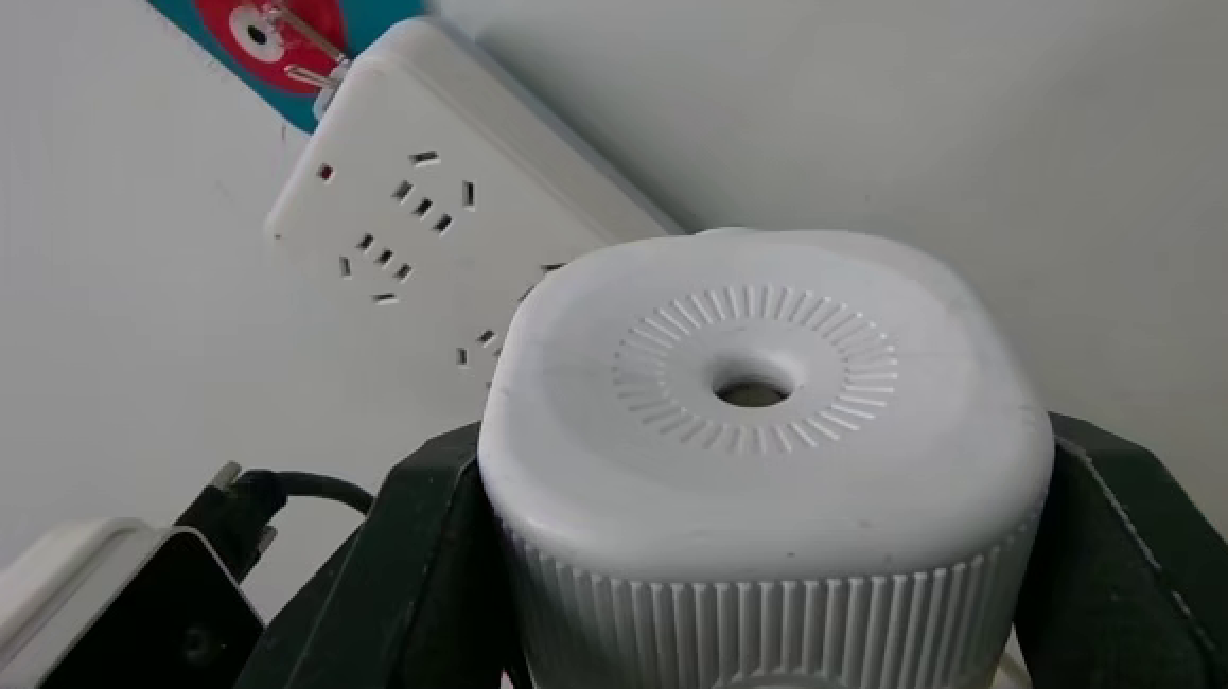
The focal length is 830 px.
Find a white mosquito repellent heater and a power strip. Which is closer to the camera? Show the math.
White mosquito repellent heater: at (766, 448), depth ≈ 7.7 cm
Power strip: at (440, 189), depth ≈ 20.3 cm
Compare the depths: 7.7 < 20.3
Answer: white mosquito repellent heater
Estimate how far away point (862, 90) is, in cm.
19.9
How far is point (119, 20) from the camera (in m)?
0.23
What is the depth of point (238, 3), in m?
0.22
